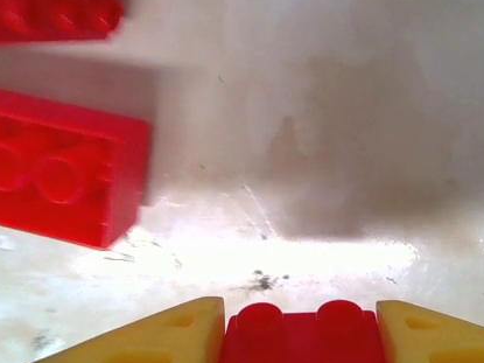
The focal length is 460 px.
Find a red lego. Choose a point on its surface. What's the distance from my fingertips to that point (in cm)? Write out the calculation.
Where the fingertips would meet: at (294, 322), depth: about 9.3 cm
Red lego: at (13, 160), depth: about 11.7 cm
Forward = object depth - fingertip depth = 11.7 - 9.3 = 2.4 cm
Right of the fingertips: about -7.2 cm
Down from the fingertips: about -3.2 cm
Distance = sqrt(forward^2 + right^2 + down^2) = sqrt(2.4^2 + (-7.2)^2 + (-3.2)^2) = 8.2 cm
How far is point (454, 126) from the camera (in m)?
0.123
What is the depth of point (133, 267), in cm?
14.5
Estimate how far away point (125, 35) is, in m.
0.127
